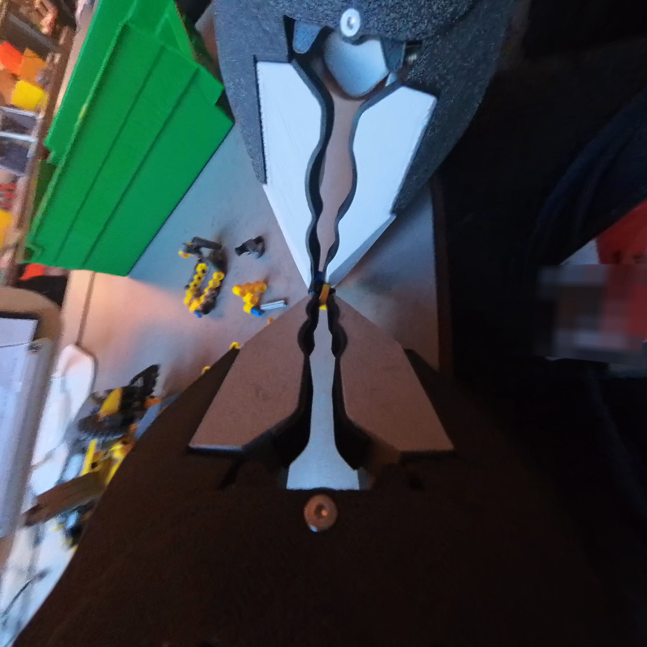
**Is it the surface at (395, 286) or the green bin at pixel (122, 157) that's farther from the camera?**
The green bin at pixel (122, 157) is more distant.

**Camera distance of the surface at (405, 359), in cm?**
Maybe 9.1 centimetres.

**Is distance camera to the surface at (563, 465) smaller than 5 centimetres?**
No.

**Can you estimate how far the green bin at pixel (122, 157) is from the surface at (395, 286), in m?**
The distance is about 0.302 metres.

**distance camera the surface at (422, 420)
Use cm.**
It's 7.1 centimetres away.

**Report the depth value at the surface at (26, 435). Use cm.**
Its depth is about 31.2 centimetres.

